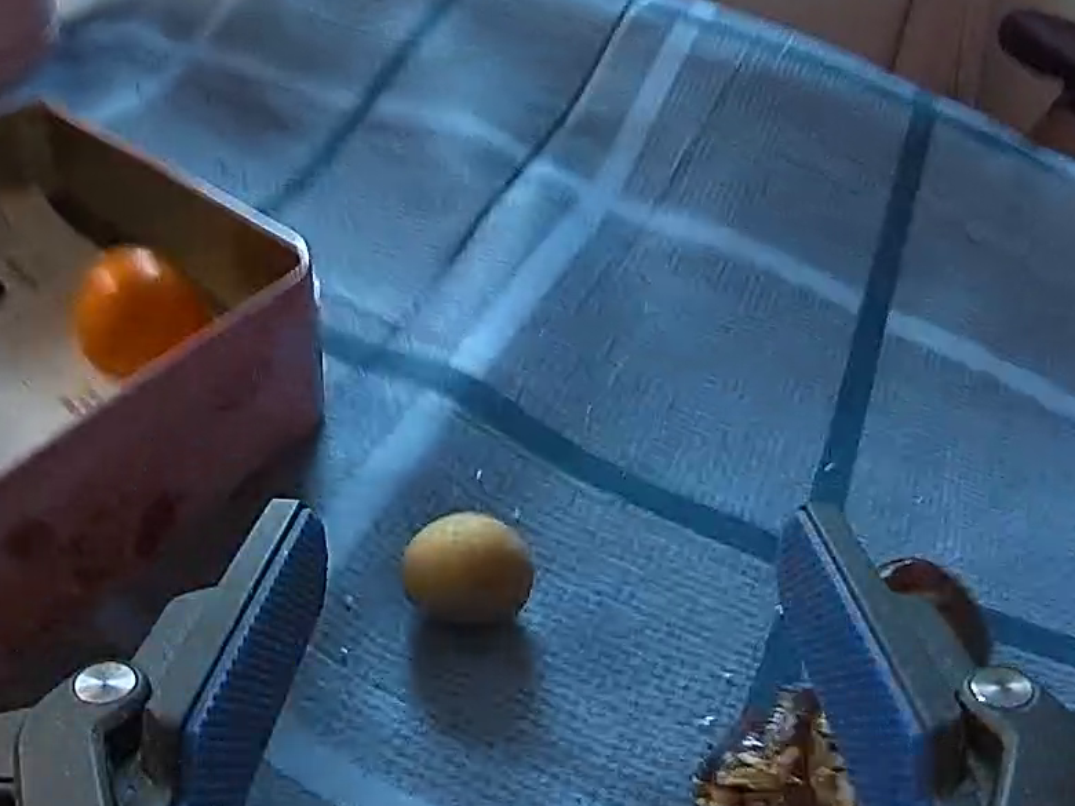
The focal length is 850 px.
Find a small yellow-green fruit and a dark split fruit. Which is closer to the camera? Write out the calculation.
Small yellow-green fruit: at (470, 568), depth ≈ 16.4 cm
Dark split fruit: at (794, 783), depth ≈ 12.8 cm
Compare the depths: 12.8 < 16.4
Closer: dark split fruit
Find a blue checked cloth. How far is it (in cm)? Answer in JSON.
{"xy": [673, 200], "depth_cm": 29.5}
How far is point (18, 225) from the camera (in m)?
0.25
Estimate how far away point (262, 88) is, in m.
0.34
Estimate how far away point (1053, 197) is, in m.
0.29
